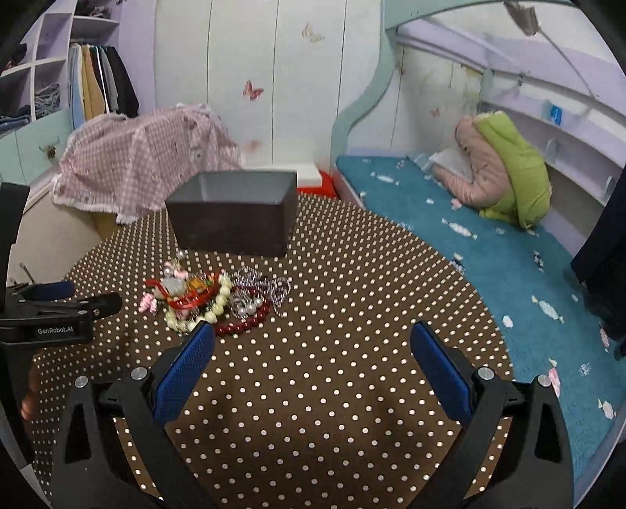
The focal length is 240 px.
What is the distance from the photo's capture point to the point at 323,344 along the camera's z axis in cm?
18.6

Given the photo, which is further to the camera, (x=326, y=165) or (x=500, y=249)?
(x=326, y=165)

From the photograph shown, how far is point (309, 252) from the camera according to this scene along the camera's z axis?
27.7 cm

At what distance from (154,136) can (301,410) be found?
0.919m

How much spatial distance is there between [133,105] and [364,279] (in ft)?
4.993

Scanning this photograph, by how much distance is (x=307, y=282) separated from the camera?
0.242 meters

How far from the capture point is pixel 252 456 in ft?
0.369

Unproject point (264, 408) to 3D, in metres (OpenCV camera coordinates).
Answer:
(-0.033, 0.107, 0.141)

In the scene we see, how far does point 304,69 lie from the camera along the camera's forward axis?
111.1 cm

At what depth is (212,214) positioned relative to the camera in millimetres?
238

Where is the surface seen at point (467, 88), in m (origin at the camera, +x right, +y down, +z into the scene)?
(1.144, -1.231, 1.186)

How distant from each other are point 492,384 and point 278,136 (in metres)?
1.551

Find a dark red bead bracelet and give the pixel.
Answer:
[245,323]

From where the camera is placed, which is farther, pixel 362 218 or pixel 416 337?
pixel 362 218

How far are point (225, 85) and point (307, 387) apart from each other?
152.8cm

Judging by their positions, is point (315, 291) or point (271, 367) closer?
point (271, 367)

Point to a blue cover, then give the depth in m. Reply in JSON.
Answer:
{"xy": [470, 251], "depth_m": 0.754}

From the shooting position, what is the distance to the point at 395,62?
1.093 meters

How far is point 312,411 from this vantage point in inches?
5.57
